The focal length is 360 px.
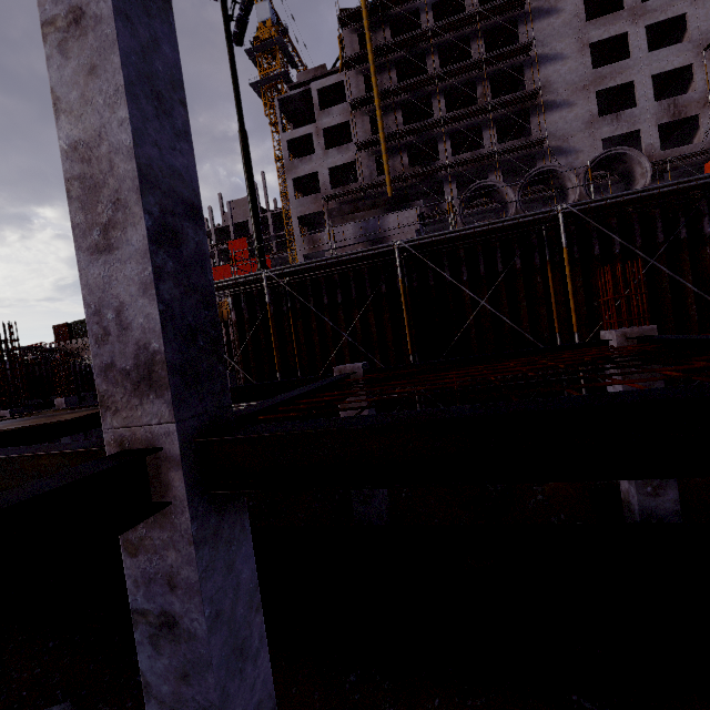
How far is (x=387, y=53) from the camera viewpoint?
3359 centimetres

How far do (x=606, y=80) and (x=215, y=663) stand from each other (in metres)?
43.0

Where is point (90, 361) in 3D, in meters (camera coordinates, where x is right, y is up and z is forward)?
(-24.74, -0.57, 33.19)

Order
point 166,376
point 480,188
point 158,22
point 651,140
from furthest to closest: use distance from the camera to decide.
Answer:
1. point 651,140
2. point 480,188
3. point 158,22
4. point 166,376

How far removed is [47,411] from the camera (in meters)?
9.49

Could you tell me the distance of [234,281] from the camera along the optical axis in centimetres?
1087

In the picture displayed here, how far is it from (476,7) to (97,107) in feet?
136

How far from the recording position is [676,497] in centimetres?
585

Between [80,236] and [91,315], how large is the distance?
532mm

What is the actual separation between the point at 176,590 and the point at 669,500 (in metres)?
7.34

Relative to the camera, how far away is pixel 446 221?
33.4m

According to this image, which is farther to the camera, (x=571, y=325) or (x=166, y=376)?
(x=571, y=325)

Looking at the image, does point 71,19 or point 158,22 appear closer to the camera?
point 71,19

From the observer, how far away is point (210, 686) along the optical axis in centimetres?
230

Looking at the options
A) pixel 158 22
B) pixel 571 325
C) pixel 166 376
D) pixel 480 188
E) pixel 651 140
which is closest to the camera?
pixel 166 376

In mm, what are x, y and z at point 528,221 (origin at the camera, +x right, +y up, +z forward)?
(4654, 3583, 9516)

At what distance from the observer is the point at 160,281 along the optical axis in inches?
90.4

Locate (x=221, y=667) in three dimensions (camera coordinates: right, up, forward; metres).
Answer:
(-0.89, -2.07, 2.36)

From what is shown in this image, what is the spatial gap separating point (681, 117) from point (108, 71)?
41.9 metres

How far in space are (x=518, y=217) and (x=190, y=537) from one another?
9.70m

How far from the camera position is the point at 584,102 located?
3012 cm

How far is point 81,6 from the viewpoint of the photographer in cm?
228
